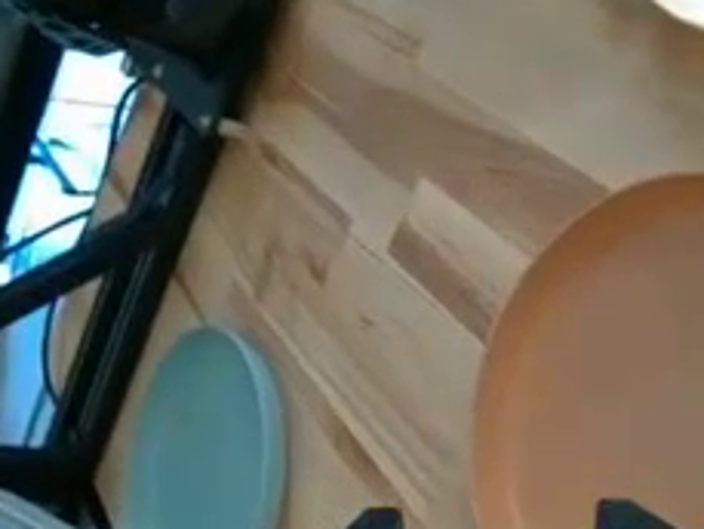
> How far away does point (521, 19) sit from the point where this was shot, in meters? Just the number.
0.479
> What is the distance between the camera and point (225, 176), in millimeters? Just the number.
696
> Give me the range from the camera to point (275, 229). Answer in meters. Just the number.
0.628
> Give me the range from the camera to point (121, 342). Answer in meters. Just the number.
0.754
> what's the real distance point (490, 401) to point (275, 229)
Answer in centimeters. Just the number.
24.5
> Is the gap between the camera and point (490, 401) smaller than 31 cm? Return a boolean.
False
